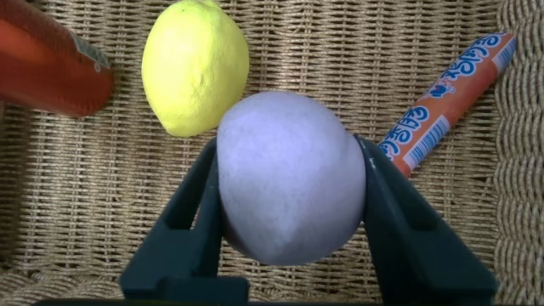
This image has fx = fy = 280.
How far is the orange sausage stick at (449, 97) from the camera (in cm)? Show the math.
Real size: about 2.8 cm
Edge pixels: (434, 83), (465, 111)
Size in the image = sqrt((465 - 434)^2 + (111 - 83)^2) = 42 px
Distance = focal length * real size / size in the image = 280 * 2.8 / 42 = 18.7 cm
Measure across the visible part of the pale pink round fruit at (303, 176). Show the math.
Real size: about 5.6 cm
Edge pixels: (218, 181), (365, 173)
Size in the image = sqrt((365 - 218)^2 + (181 - 173)^2) = 147 px
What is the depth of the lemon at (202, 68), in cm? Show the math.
Real size: about 6.5 cm
Edge pixels: (141, 68), (248, 68)
Size in the image = 248 - 141 = 107 px
Distance = focal length * real size / size in the image = 280 * 6.5 / 107 = 17.0 cm
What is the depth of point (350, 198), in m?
0.102
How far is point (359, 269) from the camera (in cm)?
20.8
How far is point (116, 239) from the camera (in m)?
0.211
